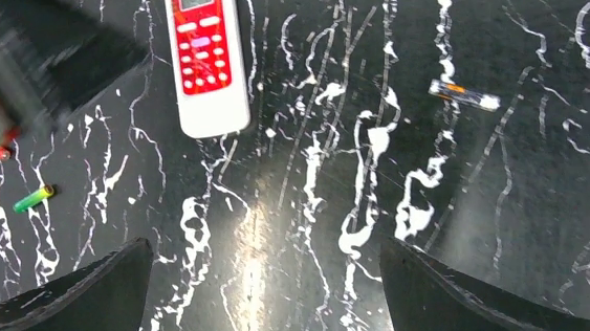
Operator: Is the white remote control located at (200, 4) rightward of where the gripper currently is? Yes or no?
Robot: no
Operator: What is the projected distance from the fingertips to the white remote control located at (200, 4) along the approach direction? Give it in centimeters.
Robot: approximately 22.7 centimeters
